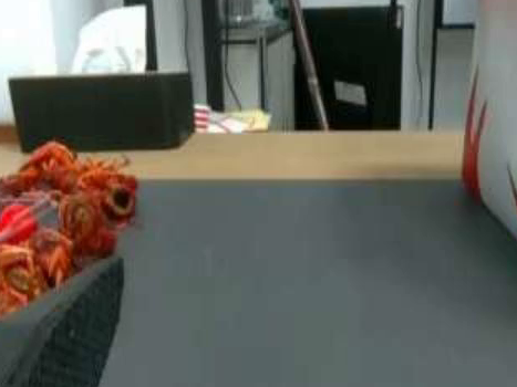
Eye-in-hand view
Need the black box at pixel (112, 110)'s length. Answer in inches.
9.6 in
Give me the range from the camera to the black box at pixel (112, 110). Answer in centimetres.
73.5 cm
